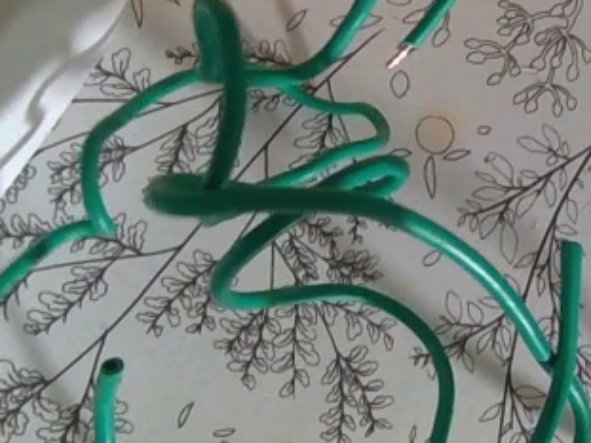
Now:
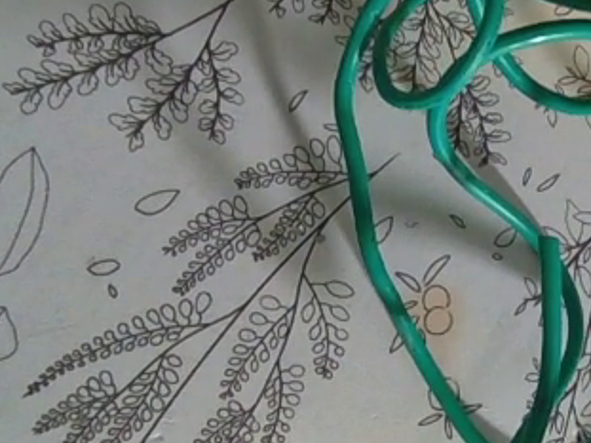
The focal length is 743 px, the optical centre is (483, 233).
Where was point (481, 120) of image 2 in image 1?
[363, 390]
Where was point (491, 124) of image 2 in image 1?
[373, 392]
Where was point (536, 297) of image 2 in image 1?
out of view
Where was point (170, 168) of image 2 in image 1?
out of view
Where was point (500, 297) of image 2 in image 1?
out of view
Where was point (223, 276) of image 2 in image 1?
out of view
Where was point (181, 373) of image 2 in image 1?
out of view
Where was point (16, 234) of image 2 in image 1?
out of view
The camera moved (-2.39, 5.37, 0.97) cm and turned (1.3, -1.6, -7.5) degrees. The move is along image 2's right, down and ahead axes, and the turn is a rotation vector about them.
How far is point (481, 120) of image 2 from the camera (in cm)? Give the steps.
Same point in image 1: (363, 390)
Lens distortion: small
Corrected for the turn = (363, 390) rotated by (-1.3, 1.6, 7.5) degrees = (363, 391)
Disparity in y = 391 − 120 = 271 px
Pixels from centre = 391 − 233 = 158 px
Depth = (focal length × move down − pixels from centre × move ahead) / disparity = (743 × 5.37 − 158 × 0.97) / 271 = (3989.91 − 153.26) / 271 = 3836.65 / 271 = 14.2 cm
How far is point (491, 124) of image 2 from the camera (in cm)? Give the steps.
Same point in image 1: (373, 392)
Lens distortion: small
Corrected for the turn = (373, 392) rotated by (-1.3, 1.6, 7.5) degrees = (373, 395)
Disparity in y = 395 − 124 = 271 px
Pixels from centre = 395 − 233 = 162 px
Depth = (focal length × move down − pixels from centre × move ahead) / disparity = (743 × 5.37 − 162 × 0.97) / 271 = (3989.91 − 157.14) / 271 = 3832.77 / 271 = 14.1 cm
